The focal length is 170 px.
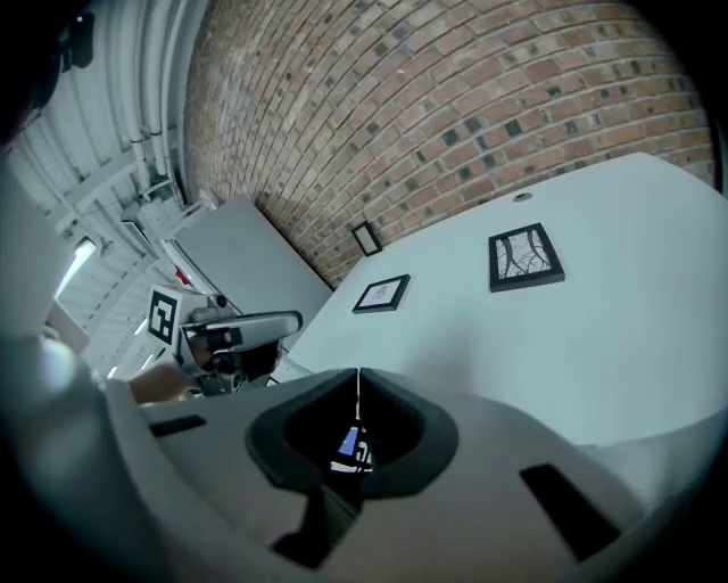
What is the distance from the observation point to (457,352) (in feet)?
0.689

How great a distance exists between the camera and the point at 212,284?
27.53 inches

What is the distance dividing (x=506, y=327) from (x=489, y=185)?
0.488m

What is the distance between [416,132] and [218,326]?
0.664 meters

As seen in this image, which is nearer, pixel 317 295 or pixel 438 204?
pixel 438 204

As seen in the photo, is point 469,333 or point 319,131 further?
point 319,131

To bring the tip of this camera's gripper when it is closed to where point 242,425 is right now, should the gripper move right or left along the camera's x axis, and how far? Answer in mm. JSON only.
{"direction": "left", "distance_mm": 31}

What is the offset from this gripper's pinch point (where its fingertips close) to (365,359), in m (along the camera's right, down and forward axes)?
(0.016, 0.088, 0.217)

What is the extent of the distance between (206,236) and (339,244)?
0.730 meters

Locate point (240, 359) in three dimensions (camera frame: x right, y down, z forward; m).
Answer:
(-0.154, 0.092, 0.184)

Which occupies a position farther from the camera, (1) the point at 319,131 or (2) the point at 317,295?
(2) the point at 317,295

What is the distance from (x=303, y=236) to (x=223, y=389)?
993 mm

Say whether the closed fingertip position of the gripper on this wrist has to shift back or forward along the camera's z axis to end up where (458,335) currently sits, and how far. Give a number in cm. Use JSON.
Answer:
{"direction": "forward", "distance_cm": 12.2}

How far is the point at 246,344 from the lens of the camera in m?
0.156

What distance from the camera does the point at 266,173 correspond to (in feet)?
2.541

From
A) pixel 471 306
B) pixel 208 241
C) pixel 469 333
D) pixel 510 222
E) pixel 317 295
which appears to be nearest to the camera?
pixel 469 333

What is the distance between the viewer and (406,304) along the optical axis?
1.202 feet

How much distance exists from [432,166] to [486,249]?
0.350 metres

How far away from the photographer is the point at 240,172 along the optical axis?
2.755 ft

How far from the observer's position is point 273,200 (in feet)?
2.983

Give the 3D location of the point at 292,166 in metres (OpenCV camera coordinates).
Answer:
(-0.323, -0.571, 0.687)

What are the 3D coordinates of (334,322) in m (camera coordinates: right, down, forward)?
(-0.083, 0.113, 0.536)

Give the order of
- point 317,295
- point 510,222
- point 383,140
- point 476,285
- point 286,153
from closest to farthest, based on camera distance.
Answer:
point 476,285 → point 510,222 → point 383,140 → point 286,153 → point 317,295

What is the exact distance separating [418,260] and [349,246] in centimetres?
49.8

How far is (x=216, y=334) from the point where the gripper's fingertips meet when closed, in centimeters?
15.2

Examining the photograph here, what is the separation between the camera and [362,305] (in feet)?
1.561

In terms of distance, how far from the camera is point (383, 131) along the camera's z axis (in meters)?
0.448
